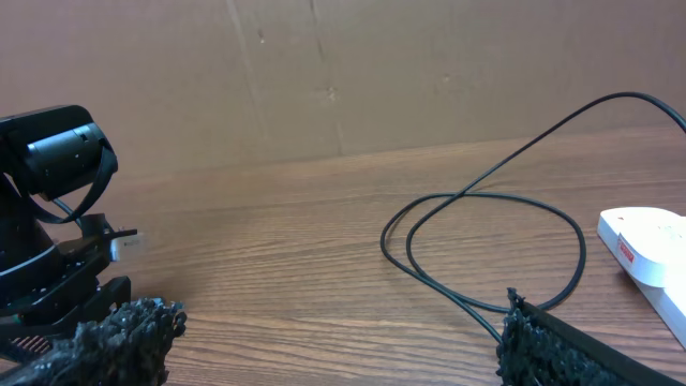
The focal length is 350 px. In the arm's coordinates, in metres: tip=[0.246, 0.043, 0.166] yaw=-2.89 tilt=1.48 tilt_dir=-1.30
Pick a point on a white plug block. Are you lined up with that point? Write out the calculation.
White plug block: at (641, 232)
Spot straight below the gripper: below the picture
Error right in the picture ≈ 0.224 m
Error up in the picture ≈ 0.164 m
Picture right, in the arm's axes = (cos(yaw), sin(yaw)) = (cos(-2.89), sin(-2.89)) = (-0.969, -0.249)
Picture up, in the arm's axes = (-sin(yaw), cos(yaw)) = (0.249, -0.969)
Move = error right * picture right + error up * picture up = 0.224 * (-0.969, -0.249) + 0.164 * (0.249, -0.969) = (-0.176, -0.215) m
New position = tip + move = (0.246, 0.043) + (-0.176, -0.215) = (0.070, -0.172) m
Length of the move = sqrt((-0.176)^2 + (-0.215)^2) = 0.278 m
Lined up (within 0.02 m)? 0.278 >= 0.02, so no
